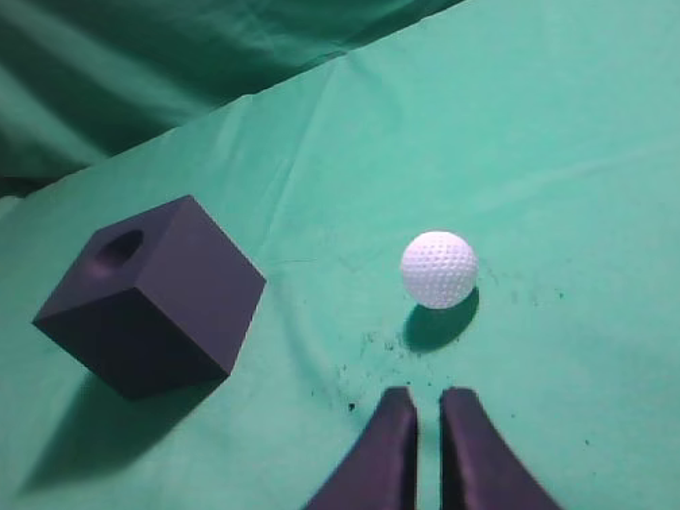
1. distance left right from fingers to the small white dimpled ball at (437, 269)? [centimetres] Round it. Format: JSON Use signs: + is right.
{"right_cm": 1}
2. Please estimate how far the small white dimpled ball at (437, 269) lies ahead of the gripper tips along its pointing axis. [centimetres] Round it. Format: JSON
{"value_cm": 17}
